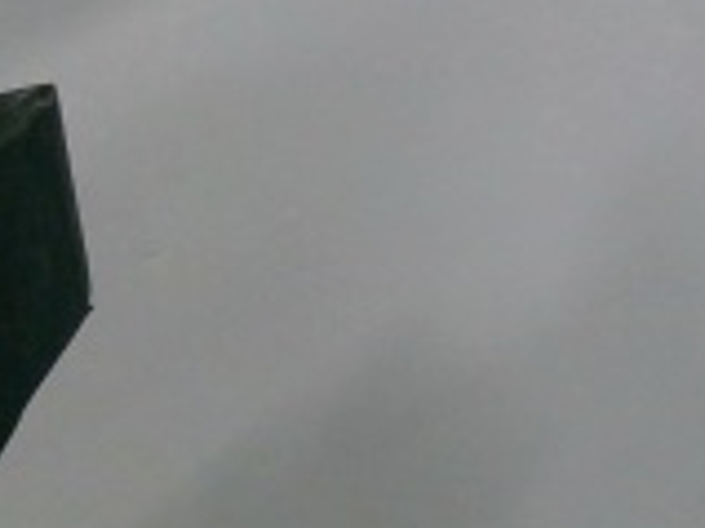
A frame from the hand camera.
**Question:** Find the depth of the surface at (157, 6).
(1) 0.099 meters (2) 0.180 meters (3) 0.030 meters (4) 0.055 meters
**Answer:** 2

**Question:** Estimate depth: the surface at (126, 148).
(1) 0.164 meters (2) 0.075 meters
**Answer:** 1

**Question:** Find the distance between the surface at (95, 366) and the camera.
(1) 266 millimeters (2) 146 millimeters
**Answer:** 2

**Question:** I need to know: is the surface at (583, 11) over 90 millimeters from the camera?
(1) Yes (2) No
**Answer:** 1

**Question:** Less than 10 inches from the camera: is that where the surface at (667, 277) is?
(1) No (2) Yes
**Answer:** 2

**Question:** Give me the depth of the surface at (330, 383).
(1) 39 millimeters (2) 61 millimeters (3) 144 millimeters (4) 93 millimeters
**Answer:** 3

